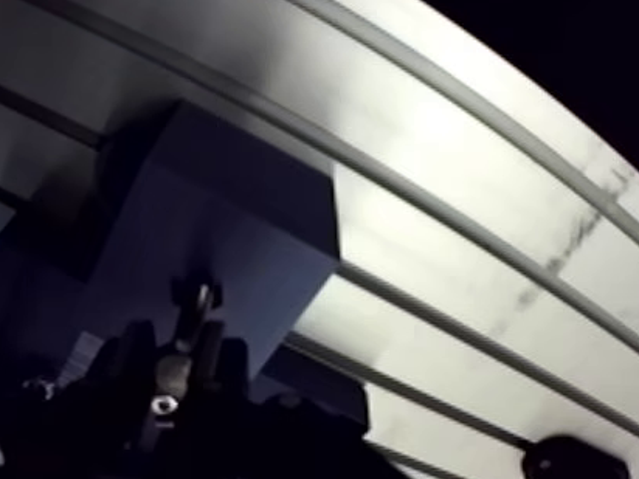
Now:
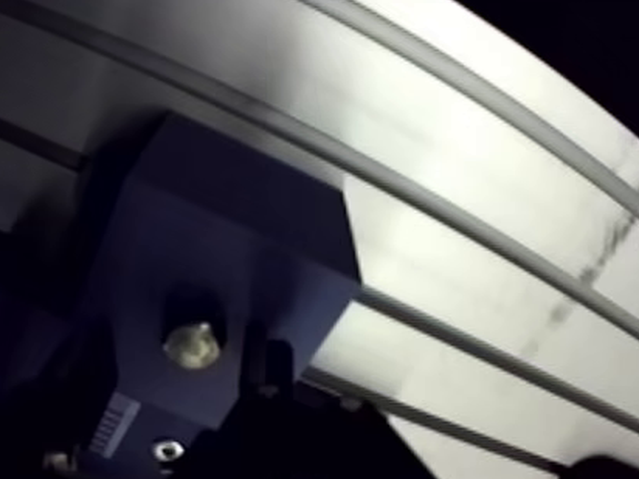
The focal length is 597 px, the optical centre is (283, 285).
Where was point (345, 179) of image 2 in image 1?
[335, 167]
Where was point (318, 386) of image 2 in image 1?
[300, 350]
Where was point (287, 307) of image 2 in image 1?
[274, 277]
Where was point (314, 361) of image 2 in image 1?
[296, 328]
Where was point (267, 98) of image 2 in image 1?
[268, 93]
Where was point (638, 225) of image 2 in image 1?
[603, 222]
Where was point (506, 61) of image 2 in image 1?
[484, 68]
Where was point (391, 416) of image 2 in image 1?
[367, 382]
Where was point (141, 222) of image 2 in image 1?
[152, 198]
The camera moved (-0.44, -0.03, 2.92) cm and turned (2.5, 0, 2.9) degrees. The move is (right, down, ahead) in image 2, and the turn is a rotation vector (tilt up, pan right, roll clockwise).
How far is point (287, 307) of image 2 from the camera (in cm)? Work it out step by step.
Match in image 1: (274, 277)
Lens distortion: small
Corrected for the turn = (274, 277) rotated by (-2.5, 0, -2.9) degrees = (274, 304)
Parallax in x = 274 − 287 = -13 px
Pixels from centre = 274 − 283 = -9 px
Depth = (focal length × move right − pixels from centre × move ahead) / parallax = (597 × (-0.44) − (-9) × 2.92) / (-13) = (-262.68 − (-26.28)) / (-13) = -236.4 / (-13) = 18.2 cm
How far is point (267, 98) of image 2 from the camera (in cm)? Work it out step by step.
Match in image 1: (268, 93)
Lens distortion: too large to triangulate
Depth ≈ 21.3 cm
